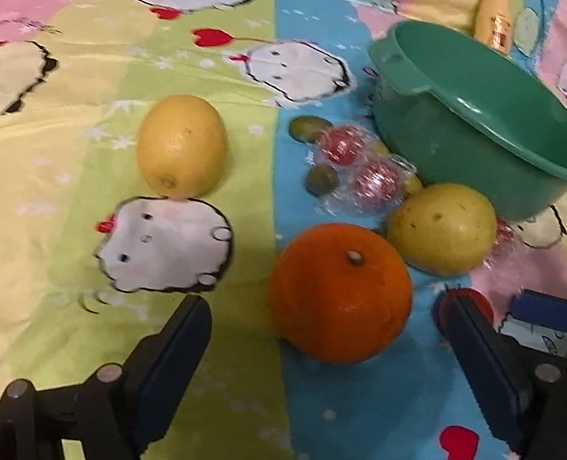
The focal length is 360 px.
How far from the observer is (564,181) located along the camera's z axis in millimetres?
175

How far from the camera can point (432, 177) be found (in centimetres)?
22.4

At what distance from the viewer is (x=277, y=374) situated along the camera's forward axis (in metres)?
0.151

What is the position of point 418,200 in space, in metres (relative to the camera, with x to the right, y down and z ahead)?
(0.074, -0.016, 0.186)

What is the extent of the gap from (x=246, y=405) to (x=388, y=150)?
19.1cm

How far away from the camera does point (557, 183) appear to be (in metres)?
0.178

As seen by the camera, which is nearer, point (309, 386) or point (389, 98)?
point (309, 386)

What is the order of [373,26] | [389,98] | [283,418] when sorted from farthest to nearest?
[373,26] > [389,98] > [283,418]

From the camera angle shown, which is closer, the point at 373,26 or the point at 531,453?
the point at 531,453

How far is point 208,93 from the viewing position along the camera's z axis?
0.252 m

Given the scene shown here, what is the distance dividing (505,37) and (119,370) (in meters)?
0.667

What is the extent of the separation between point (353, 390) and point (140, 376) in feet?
0.351

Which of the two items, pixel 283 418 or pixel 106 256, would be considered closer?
pixel 283 418

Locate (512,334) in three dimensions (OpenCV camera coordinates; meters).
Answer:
(0.139, 0.068, 0.183)

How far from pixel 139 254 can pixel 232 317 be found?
5.6 cm

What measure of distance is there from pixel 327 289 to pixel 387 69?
149 mm

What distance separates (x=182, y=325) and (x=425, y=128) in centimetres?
18.2

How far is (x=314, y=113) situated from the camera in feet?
0.875

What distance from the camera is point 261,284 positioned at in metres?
0.178

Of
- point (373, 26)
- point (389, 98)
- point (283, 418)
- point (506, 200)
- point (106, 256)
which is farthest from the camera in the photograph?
point (373, 26)

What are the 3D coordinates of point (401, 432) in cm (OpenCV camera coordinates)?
(5.1, 9.6, 14.2)

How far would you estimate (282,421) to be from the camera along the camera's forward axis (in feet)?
0.453

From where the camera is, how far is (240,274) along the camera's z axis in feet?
0.586
